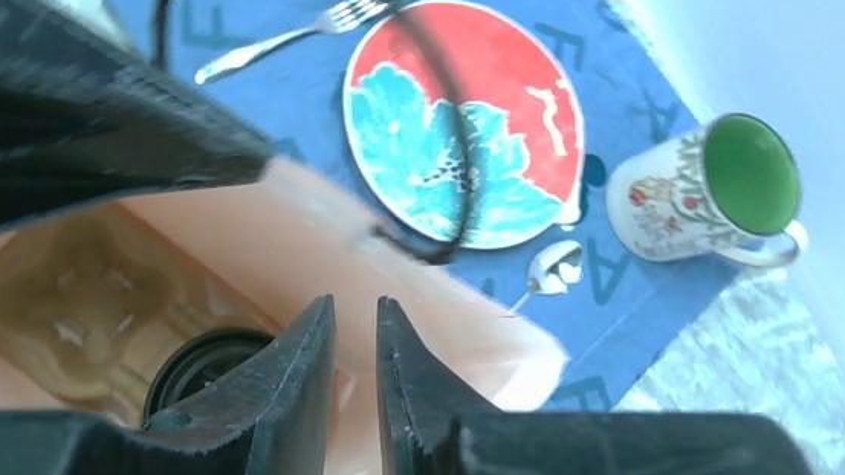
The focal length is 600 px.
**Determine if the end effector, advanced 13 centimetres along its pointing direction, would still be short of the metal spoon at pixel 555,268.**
Yes.

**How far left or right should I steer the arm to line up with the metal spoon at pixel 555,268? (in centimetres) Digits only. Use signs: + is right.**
+15.3

